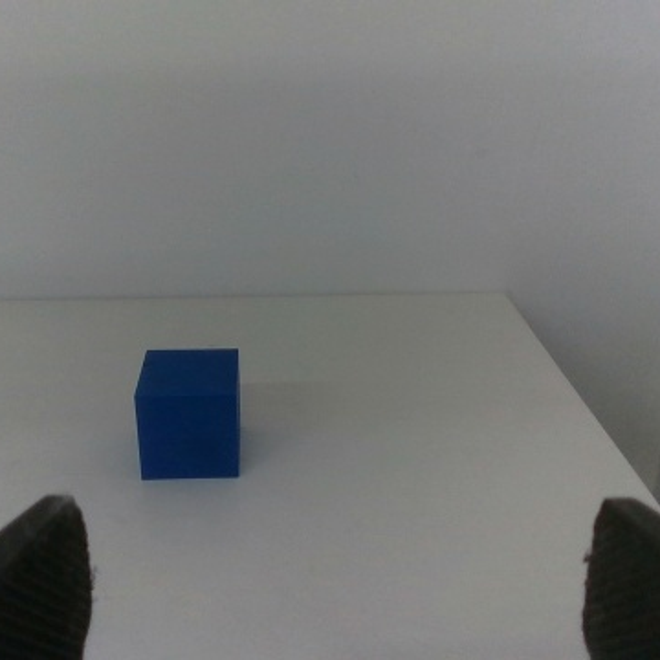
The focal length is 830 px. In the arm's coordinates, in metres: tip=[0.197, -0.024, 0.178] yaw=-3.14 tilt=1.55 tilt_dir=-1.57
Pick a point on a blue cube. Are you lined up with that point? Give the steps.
Blue cube: at (187, 413)
Where the gripper would land, going straight down: below the picture
Gap right in the picture ≈ -0.062 m
Gap up in the picture ≈ 0.265 m
Picture right, in the arm's axes = (cos(yaw), sin(yaw)) = (cos(-3.14), sin(-3.14)) = (-1.000, -0.002)
Picture up, in the arm's axes = (-sin(yaw), cos(yaw)) = (0.002, -1.000)
Move = gap right × picture right + gap up × picture up = -0.062 × (-1.000, -0.002) + 0.265 × (0.002, -1.000) = (0.063, -0.265) m
Goal = tip + move = (0.197, -0.024) + (0.063, -0.265) = (0.260, -0.289) m
Distance to move = √(0.063² + (-0.265)²) = 0.272 m
Lined up (within 0.02 m)? 0.272 ≥ 0.02, so no
